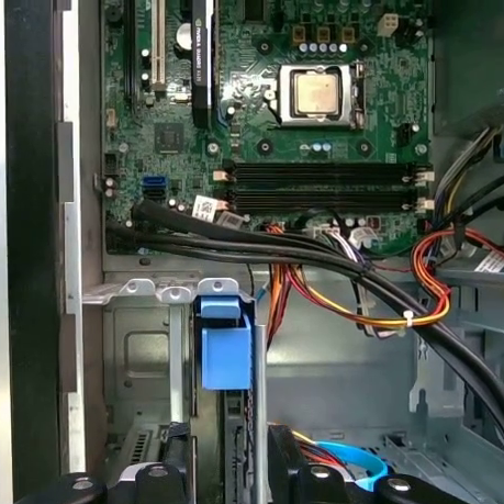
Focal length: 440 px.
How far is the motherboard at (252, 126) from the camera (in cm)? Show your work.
Actual size ≈ 24.5 cm
Edge pixels: (104, 126), (428, 126)
Size in pixels = 428 - 104 = 324 px
Distance = focal length * actual size / size in pixels = 440 * 24.5 / 324 = 33.3 cm
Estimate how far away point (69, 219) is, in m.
0.17
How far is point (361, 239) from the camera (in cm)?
31.6
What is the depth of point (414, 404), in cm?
28.8
